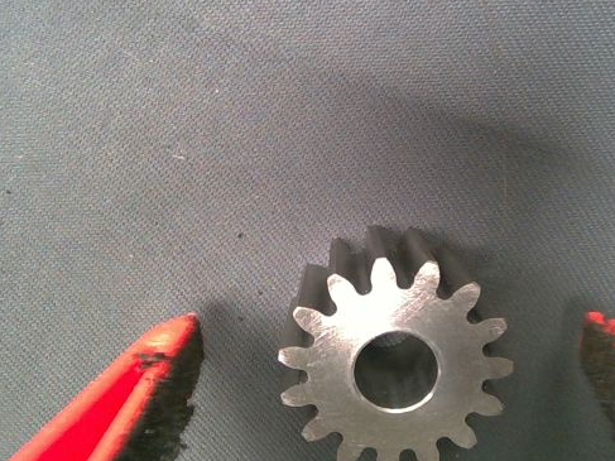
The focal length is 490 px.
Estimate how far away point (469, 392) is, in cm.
8.5
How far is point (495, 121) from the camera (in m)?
0.10
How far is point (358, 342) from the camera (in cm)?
8.1
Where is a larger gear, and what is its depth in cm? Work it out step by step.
Position in the image: (394, 364)
Edge pixels: (374, 448), (425, 242)
Apparent size = sqrt((425 - 374)^2 + (448 - 242)^2) = 212 px
Real size: about 3.8 cm
Depth = focal length * real size / apparent size = 490 * 3.8 / 212 = 8.8 cm
